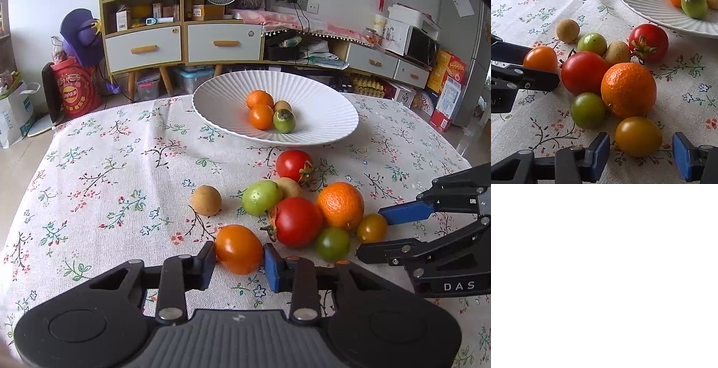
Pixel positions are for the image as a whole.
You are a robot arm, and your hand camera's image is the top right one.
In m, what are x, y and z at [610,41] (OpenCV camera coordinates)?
(0.005, -0.053, 0.240)

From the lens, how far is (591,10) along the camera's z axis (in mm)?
275

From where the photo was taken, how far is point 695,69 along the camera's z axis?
0.197 meters

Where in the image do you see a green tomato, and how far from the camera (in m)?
(588, 109), 0.168 m

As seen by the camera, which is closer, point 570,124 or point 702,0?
point 570,124

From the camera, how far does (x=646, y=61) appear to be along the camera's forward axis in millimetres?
215

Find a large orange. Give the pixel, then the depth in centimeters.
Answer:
[628, 90], 15.6 centimeters

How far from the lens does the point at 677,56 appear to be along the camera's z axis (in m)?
0.212

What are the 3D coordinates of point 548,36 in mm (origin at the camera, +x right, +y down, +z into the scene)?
(-66, -63, 258)

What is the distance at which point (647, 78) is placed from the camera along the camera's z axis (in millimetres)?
159

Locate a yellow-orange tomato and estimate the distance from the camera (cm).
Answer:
(638, 136), 14.8 cm

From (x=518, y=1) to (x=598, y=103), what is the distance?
0.832ft

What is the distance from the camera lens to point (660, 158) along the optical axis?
0.158 meters

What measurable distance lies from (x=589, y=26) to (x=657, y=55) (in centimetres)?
9.9

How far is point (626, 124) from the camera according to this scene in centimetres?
15.3

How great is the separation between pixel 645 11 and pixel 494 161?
19.1cm

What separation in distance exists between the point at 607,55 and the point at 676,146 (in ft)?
0.361

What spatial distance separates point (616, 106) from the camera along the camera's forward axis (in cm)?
16.1

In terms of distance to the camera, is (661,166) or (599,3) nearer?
(661,166)

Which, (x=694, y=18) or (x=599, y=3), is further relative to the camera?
(x=599, y=3)
